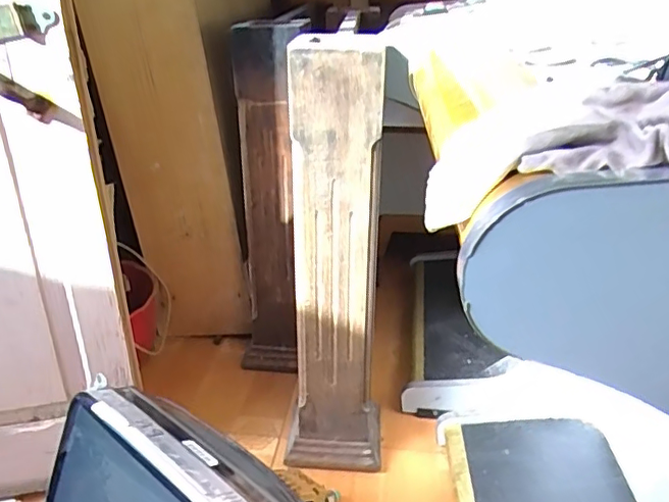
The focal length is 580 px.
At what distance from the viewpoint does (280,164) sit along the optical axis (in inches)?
44.86

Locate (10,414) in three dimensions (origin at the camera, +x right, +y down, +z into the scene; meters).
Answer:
(-0.512, 0.259, 0.914)

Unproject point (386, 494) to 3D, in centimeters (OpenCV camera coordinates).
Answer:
(9.1, 42.8, 101.7)

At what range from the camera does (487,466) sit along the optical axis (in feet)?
3.260

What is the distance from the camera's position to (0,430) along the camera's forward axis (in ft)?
3.024

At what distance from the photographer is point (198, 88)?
3.156ft

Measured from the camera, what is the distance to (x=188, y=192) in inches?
49.59

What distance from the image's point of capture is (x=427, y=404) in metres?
1.174

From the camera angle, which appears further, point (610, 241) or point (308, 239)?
point (308, 239)

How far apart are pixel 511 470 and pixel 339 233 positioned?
1.657 feet

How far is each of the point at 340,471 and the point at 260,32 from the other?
795mm

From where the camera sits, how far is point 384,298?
1.613 meters

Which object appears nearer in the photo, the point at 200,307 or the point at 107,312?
the point at 107,312

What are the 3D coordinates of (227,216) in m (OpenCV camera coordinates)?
(-0.239, -0.077, 1.299)

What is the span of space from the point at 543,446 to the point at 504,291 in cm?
83.6

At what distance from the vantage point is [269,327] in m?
1.326

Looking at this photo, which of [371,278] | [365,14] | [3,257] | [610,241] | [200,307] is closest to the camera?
[610,241]

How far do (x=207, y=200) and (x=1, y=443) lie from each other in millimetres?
597

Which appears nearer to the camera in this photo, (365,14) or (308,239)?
(308,239)

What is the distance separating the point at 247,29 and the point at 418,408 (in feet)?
2.612

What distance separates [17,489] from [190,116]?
0.701 metres

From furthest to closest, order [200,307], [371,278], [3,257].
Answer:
[200,307] > [371,278] > [3,257]

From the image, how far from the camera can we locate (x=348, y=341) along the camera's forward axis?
3.195 feet
